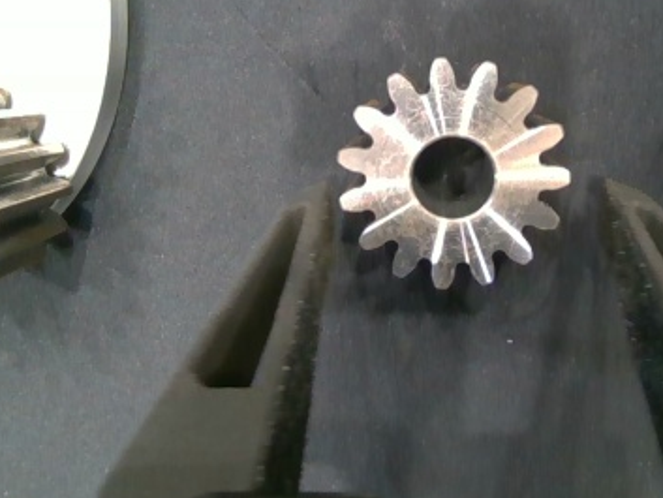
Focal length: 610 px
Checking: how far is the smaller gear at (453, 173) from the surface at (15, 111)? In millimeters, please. Looks like 88 mm.
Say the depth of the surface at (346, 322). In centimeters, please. Its depth is about 14.4 cm.
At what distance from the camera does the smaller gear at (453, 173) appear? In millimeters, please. Around 124 mm.
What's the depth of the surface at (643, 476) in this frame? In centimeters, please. I'd estimate 14.3 cm.
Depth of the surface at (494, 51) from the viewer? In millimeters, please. Roughly 122 mm from the viewpoint.
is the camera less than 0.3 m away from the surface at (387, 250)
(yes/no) yes
